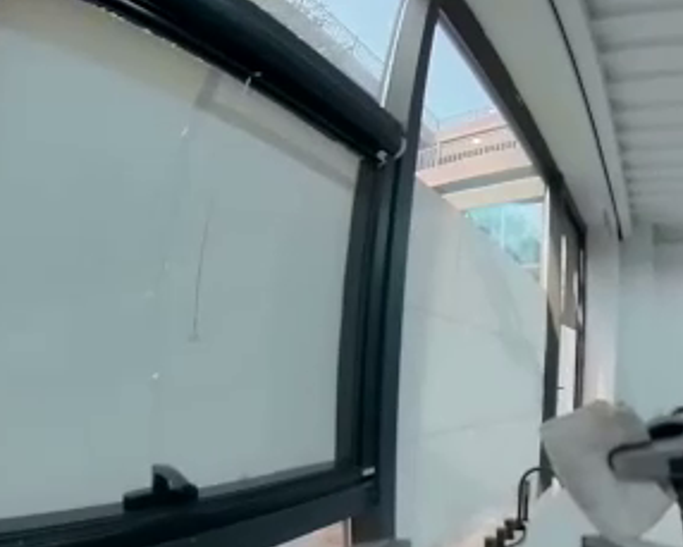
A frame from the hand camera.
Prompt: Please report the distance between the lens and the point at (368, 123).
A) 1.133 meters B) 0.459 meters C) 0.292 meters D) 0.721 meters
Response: D

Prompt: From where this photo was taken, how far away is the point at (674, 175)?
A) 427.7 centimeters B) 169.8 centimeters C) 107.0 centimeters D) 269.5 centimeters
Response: B

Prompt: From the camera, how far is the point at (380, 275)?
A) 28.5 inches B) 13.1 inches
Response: A

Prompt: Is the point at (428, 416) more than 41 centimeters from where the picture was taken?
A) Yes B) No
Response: A

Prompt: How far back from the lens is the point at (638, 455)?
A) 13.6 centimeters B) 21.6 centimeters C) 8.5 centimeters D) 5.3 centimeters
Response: B

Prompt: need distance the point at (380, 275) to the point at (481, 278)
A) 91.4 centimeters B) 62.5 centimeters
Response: B

